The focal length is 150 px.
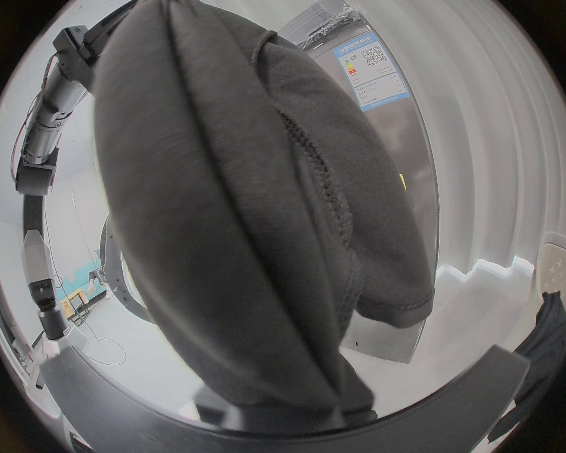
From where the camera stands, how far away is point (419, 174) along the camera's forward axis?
0.148m

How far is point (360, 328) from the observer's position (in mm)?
317

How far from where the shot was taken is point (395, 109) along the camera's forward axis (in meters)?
0.133

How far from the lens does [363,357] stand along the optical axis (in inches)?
13.67

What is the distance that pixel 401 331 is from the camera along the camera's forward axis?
9.43 inches
